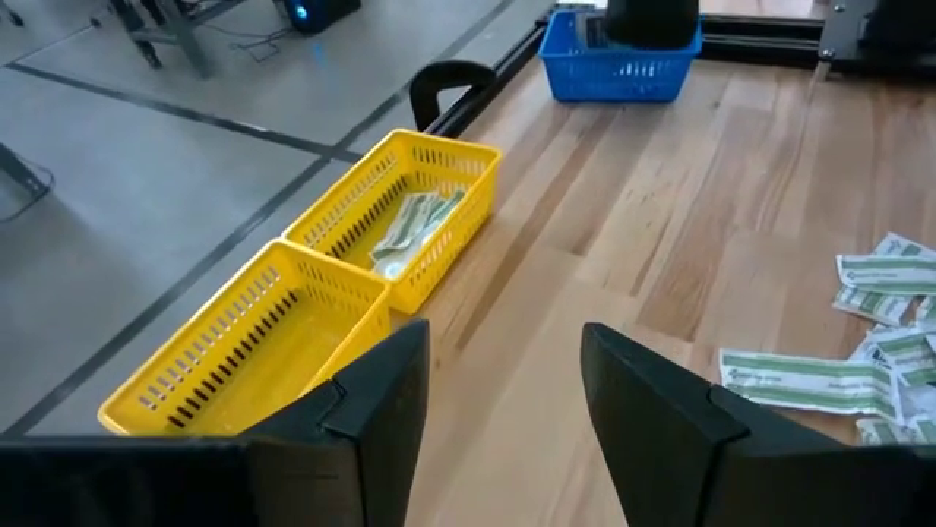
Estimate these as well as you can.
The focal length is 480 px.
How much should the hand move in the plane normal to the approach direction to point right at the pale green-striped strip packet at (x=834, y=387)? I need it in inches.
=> 7.6 right / 3.8 down
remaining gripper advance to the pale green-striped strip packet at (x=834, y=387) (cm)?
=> 12.9
